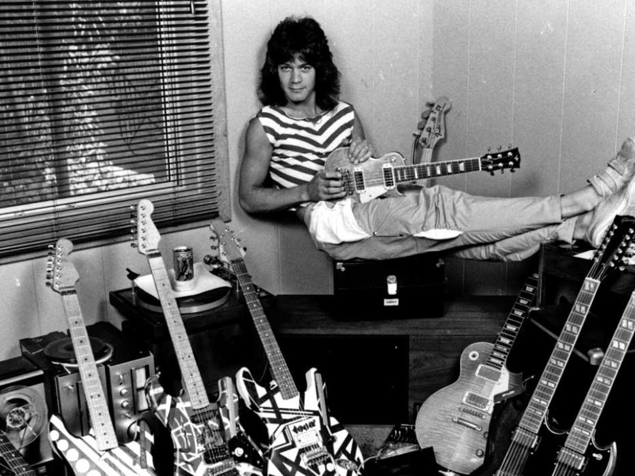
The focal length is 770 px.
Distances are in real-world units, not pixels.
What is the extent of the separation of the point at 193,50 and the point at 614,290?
1.56 metres

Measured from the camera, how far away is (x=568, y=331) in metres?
1.97

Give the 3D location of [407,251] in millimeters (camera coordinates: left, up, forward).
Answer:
(-278, -42, 2398)

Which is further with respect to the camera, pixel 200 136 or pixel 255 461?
pixel 200 136

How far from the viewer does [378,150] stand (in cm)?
315

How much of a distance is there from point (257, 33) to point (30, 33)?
79cm

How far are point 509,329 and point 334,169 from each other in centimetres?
75

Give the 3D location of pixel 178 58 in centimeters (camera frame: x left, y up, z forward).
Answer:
(47, 61, 262)

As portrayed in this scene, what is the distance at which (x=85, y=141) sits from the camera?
253 cm

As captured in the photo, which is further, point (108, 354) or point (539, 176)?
point (539, 176)

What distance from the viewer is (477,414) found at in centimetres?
222

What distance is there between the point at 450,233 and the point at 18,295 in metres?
1.37

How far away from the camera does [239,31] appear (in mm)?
2751

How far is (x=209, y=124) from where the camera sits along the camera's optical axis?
2772 mm

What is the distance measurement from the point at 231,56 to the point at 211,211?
0.56m

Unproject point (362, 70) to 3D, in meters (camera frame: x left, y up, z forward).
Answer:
(-0.18, 0.66, 3.04)

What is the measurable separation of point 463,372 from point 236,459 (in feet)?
2.39

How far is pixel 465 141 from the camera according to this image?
3070mm

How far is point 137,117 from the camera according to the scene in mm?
2616

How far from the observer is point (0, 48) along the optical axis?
2.27m

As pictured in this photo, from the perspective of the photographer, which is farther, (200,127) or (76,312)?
(200,127)
